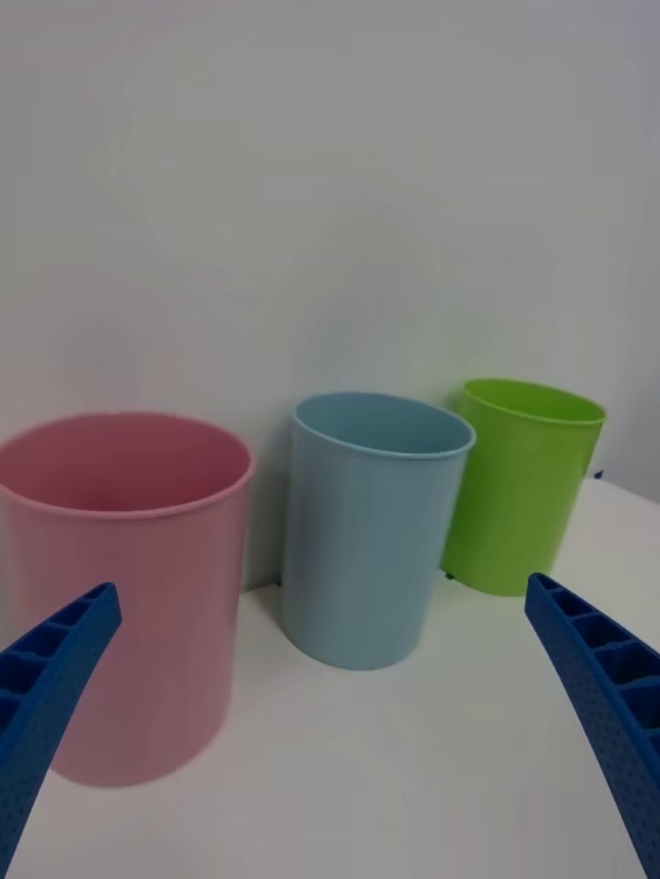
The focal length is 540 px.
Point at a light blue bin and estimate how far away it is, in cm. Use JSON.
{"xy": [369, 550], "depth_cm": 45.3}
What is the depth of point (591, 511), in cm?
87.5
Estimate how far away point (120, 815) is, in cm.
36.0
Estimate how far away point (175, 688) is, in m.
0.361
